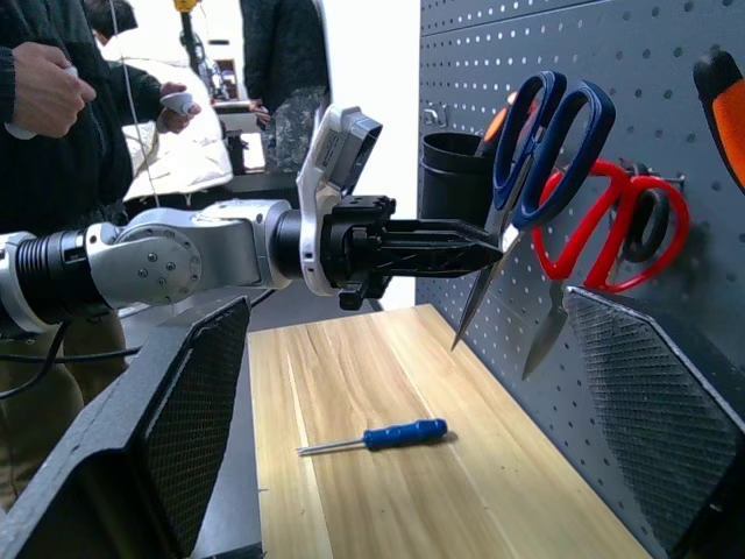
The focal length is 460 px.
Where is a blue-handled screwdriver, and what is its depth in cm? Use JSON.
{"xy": [427, 430], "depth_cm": 46.1}
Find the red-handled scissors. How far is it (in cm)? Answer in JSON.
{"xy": [624, 192], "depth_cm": 26.8}
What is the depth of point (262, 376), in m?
0.598
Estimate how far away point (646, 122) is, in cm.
28.8
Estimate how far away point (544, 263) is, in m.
0.299
